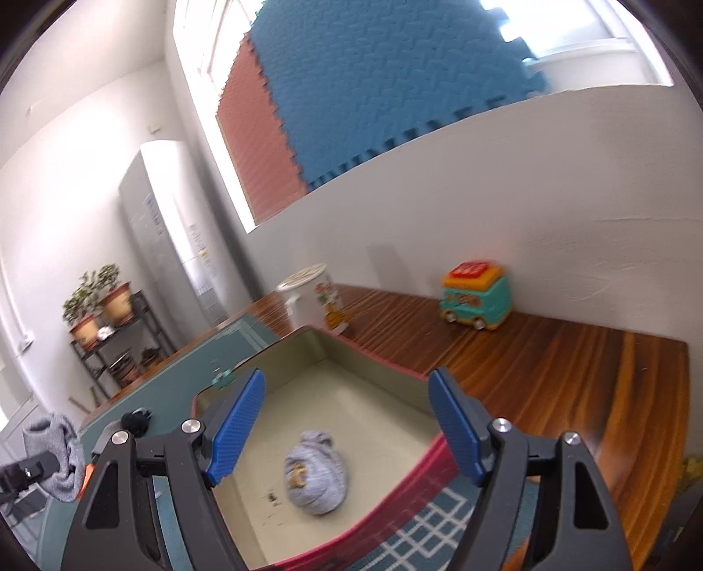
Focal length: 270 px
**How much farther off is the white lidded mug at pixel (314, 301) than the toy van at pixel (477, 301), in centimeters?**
11.8

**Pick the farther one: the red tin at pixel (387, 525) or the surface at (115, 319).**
surface at (115, 319)

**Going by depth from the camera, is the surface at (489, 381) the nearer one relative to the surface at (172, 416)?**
yes

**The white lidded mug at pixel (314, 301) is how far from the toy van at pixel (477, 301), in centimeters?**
22.0

